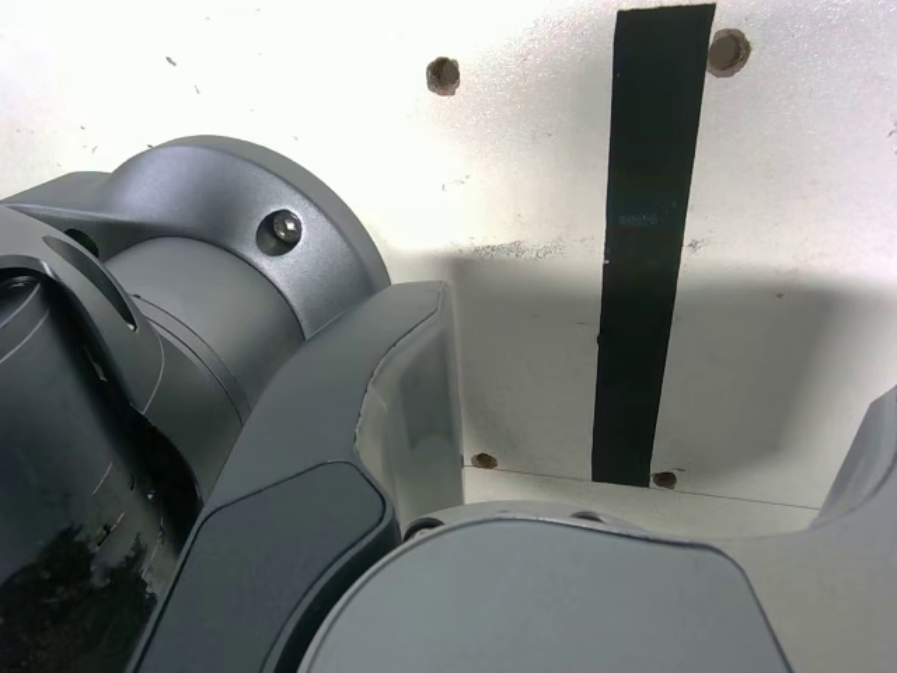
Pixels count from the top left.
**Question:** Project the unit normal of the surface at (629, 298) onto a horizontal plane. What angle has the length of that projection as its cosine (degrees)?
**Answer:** 90°.

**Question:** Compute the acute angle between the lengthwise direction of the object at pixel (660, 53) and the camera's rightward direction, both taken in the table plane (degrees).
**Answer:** 84°.

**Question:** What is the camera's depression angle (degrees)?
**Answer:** 53°.

